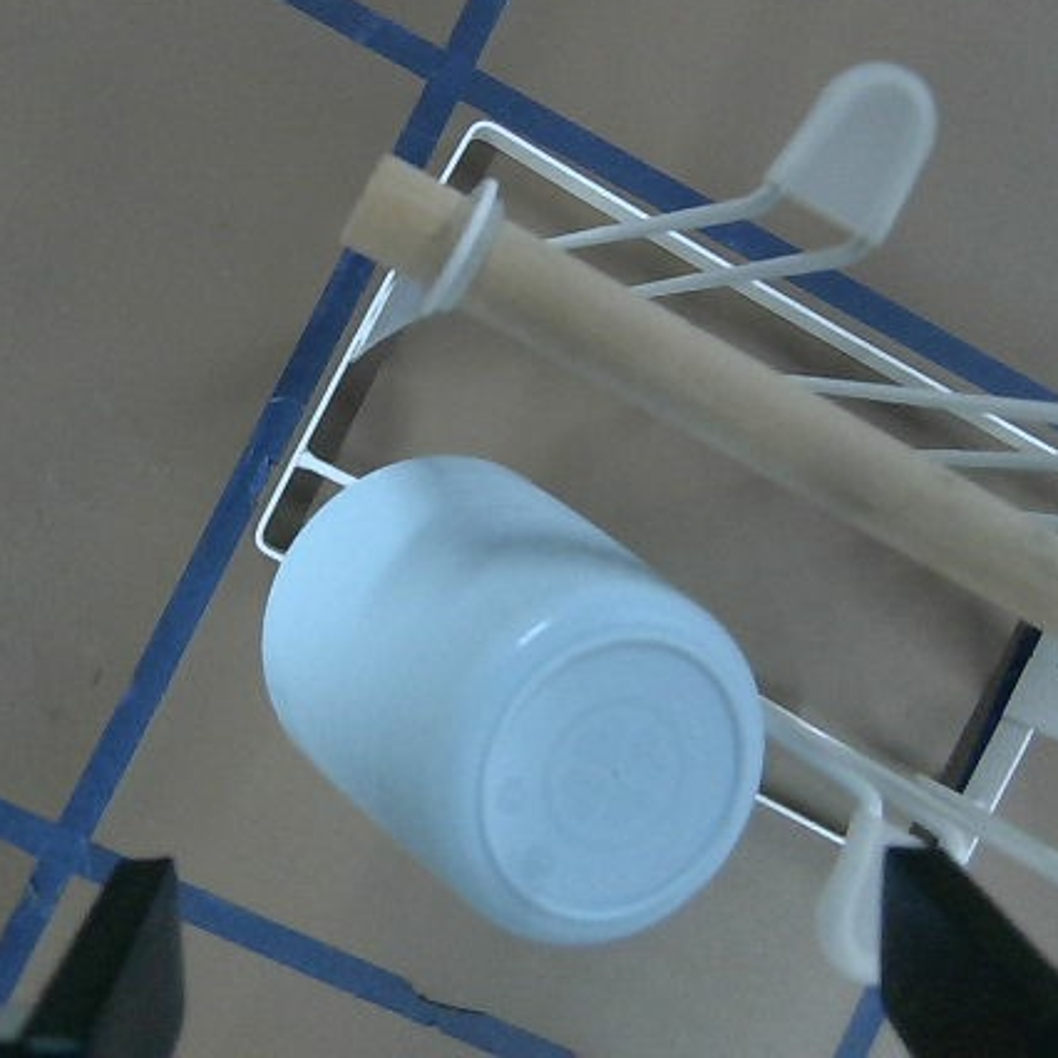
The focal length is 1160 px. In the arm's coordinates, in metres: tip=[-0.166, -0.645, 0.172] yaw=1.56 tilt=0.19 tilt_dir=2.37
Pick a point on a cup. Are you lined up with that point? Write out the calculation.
Cup: at (535, 711)
Going straight down, the gripper lands at: (512, 862)
Gap right in the image ≈ 0.004 m
Gap up in the image ≈ 0.022 m
Image right, in the arm's axes = (cos(yaw), sin(yaw)) = (cos(1.56), sin(1.56)) = (0.011, 1.000)
Image up, in the arm's axes = (-sin(yaw), cos(yaw)) = (-1.000, 0.011)
Move = gap right · image right + gap up · image up = 0.004 · (0.011, 1.000) + 0.022 · (-1.000, 0.011) = (-0.022, 0.004) m
New position = tip + move = (-0.166, -0.645) + (-0.022, 0.004) = (-0.188, -0.641) m
Distance to move = √((-0.022)² + 0.004²) = 0.022 m
Lined up (within 0.02 m)? 0.022 ≥ 0.02, so no
